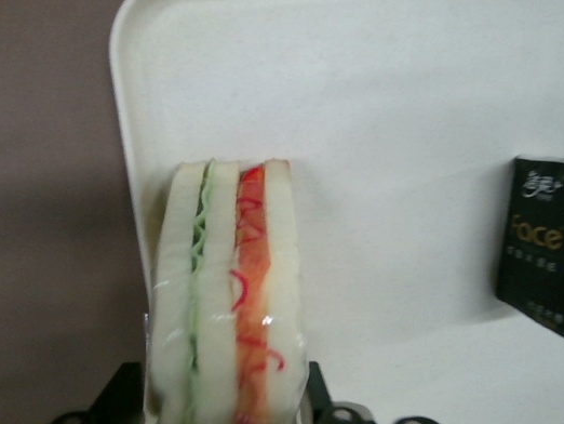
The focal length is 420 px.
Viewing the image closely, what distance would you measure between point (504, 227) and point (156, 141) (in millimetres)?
175

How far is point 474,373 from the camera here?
8.92 inches

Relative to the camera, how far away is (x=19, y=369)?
0.640ft

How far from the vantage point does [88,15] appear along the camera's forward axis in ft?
0.570

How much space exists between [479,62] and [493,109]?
2.3 cm

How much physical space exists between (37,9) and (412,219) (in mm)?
189

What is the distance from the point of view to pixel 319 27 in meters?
0.185

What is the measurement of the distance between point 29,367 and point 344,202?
168 millimetres

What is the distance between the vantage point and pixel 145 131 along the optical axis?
0.598 ft

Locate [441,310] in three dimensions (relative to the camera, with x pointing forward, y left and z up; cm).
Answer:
(21.7, -8.2, -5.1)

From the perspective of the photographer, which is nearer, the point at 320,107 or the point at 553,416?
the point at 320,107

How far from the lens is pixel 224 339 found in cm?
11.6

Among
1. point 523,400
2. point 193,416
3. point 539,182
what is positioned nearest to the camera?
point 193,416

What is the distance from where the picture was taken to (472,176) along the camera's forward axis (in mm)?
206

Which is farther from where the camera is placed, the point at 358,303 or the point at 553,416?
the point at 553,416

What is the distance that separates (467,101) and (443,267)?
3.23 inches

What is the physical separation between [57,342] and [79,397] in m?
0.030

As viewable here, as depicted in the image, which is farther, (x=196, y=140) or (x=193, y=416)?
(x=196, y=140)

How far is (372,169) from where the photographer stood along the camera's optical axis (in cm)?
19.9

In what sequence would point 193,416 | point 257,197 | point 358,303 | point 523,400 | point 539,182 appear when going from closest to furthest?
1. point 193,416
2. point 257,197
3. point 539,182
4. point 358,303
5. point 523,400

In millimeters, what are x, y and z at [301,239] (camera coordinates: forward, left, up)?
(200, -9, -13)

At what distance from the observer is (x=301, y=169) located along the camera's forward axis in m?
0.195

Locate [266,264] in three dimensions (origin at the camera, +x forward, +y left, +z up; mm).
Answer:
(129, 5, -16)
